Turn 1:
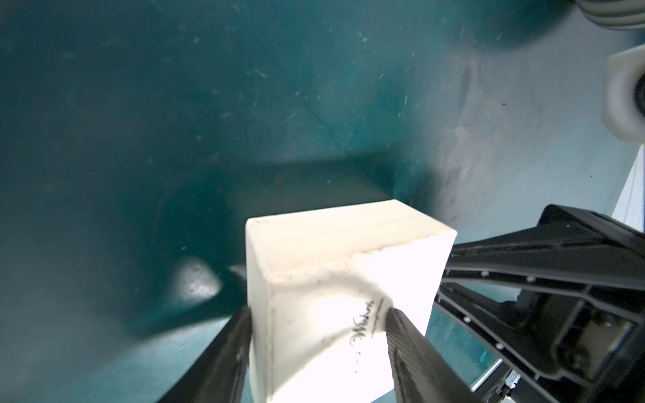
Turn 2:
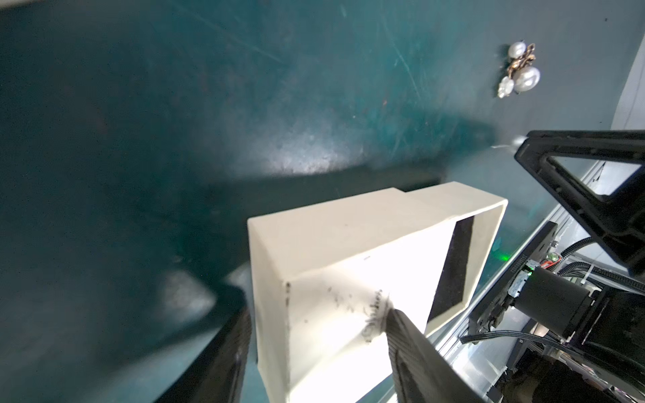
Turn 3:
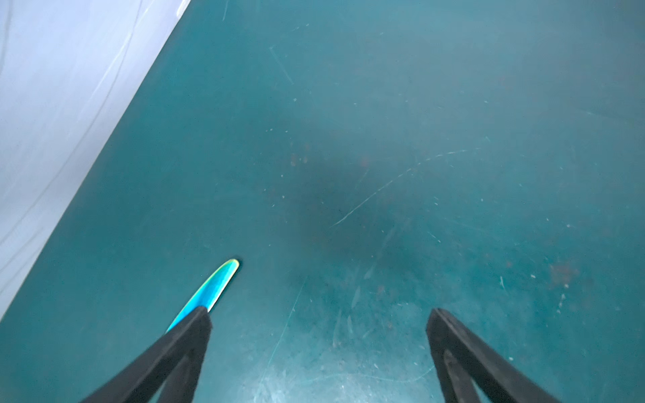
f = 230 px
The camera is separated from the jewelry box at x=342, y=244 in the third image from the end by 8.0 centimetres.
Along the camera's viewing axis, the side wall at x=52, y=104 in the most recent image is 22.3 centimetres out.
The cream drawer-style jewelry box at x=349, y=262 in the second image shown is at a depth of 7.5 centimetres.
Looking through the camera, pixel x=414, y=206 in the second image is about 10.6 centimetres away.
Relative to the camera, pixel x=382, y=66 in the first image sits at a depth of 9.2 centimetres.
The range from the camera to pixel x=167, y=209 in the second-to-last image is 7.2 centimetres.
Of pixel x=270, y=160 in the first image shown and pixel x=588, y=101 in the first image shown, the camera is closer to pixel x=270, y=160 in the first image shown.
